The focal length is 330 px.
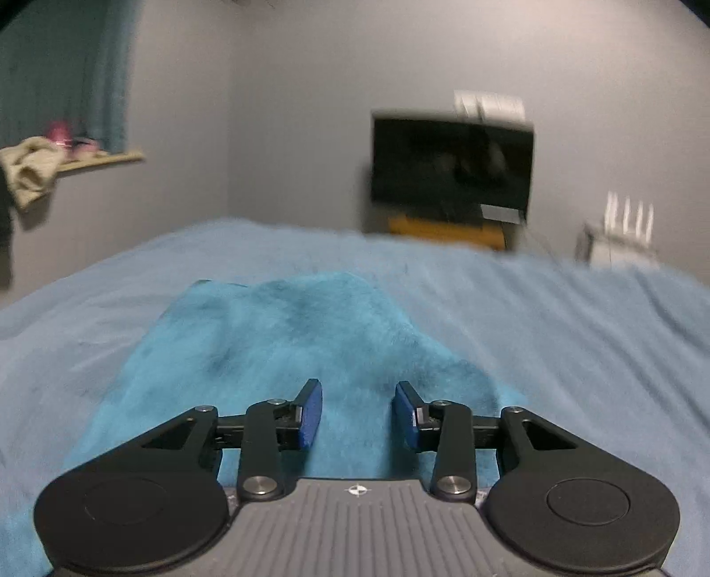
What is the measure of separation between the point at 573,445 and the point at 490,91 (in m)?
1.806

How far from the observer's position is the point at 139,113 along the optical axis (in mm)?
1329

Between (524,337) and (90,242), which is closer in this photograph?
(524,337)

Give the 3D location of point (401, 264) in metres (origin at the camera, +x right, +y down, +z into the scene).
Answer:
(0.100, -0.096, 0.706)

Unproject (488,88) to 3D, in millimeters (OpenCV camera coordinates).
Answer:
(681, -1125, 1312)

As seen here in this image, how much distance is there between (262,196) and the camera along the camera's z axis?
2085mm

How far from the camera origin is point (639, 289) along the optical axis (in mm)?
566

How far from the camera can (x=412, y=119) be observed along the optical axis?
4.543 feet

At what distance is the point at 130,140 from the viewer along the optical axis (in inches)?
53.05

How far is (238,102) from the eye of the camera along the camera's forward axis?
6.174 feet

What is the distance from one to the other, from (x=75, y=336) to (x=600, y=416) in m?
0.749

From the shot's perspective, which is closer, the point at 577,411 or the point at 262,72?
the point at 577,411

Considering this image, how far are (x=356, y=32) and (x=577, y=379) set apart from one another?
203.0 cm

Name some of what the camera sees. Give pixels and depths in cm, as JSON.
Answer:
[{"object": "dark screen", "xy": [453, 163], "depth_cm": 141.1}]

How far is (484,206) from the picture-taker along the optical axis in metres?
1.448

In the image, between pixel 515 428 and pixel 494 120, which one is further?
pixel 494 120

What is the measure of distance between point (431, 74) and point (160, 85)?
1.555m

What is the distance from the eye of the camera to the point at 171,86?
1438mm
